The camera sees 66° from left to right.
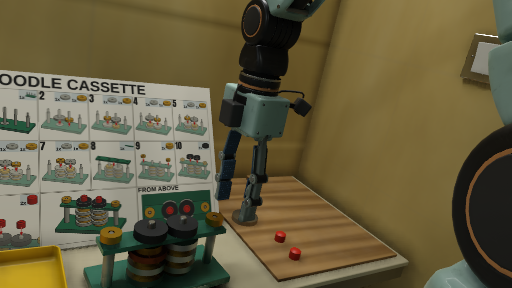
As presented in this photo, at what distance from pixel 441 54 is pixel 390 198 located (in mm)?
340

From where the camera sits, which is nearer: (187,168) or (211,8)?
(187,168)

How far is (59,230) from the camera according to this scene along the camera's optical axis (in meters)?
0.659

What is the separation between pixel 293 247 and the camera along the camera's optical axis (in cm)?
76.9

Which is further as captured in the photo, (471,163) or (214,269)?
(214,269)

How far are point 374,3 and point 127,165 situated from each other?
0.702 metres

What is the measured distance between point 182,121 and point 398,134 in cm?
49.2

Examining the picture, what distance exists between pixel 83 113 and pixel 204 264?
345 millimetres

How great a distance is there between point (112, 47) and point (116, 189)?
0.307 m

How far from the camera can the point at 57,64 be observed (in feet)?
2.576

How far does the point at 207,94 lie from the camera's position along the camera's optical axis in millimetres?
860

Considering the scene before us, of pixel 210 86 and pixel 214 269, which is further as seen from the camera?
pixel 210 86

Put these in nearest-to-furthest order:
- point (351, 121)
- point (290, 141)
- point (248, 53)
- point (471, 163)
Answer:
point (471, 163) < point (248, 53) < point (351, 121) < point (290, 141)

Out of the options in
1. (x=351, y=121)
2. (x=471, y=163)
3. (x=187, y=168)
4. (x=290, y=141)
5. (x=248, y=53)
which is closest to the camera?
(x=471, y=163)

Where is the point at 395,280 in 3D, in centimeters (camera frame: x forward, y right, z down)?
(91.6, 32.4, 31.7)

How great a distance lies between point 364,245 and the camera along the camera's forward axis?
0.870 metres

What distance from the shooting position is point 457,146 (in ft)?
2.604

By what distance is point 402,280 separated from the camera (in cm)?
90.0

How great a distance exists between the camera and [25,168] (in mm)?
646

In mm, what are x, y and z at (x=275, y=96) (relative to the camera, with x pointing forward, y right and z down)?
(585, 29, -70)

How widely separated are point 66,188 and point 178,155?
0.705 ft

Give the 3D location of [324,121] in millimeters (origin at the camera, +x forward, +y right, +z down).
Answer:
(1126, 195, -64)

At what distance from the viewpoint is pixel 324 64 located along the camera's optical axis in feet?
3.692
